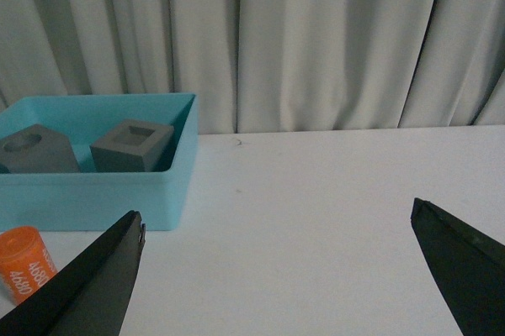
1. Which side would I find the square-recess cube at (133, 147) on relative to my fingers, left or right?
That's left.
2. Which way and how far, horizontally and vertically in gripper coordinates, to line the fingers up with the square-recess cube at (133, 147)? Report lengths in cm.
Move 15.5 centimeters left and 17.9 centimeters down.
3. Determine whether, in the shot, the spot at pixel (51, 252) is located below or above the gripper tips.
In the shot, the spot at pixel (51, 252) is below the gripper tips.
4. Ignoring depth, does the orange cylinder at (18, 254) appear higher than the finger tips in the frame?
No.
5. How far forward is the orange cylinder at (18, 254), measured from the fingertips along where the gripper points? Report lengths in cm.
14.6 centimeters.
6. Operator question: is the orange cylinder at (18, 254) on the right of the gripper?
no
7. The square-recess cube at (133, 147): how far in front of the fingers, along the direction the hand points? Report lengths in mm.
Approx. 329 millimeters.
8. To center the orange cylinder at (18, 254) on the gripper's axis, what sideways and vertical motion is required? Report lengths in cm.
You'd move 22.0 centimeters left and 18.9 centimeters down.
